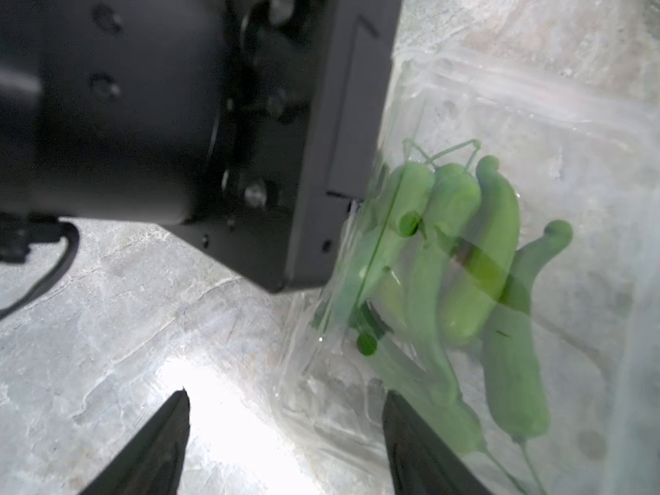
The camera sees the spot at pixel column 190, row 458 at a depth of 152 millimeters.
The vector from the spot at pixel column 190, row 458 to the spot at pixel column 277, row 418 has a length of 55 millimeters.
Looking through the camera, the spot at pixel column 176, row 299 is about 167 millimeters away.
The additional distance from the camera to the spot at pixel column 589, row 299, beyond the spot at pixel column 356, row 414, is 27 millimeters.
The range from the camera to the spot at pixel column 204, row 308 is 168 millimeters.
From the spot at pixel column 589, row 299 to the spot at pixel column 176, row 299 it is 256 millimeters.
